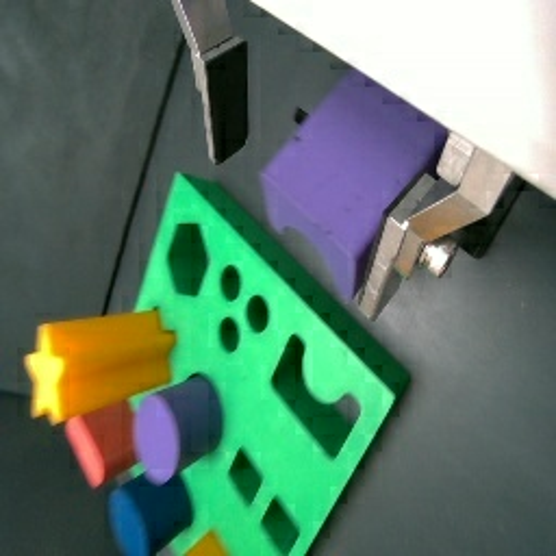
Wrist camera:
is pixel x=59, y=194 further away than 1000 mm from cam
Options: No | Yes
No
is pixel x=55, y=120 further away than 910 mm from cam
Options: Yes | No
No
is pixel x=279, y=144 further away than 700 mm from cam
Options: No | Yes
No
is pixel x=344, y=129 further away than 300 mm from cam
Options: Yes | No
No
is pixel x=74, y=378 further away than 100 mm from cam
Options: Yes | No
Yes
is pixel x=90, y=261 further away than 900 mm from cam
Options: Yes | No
No
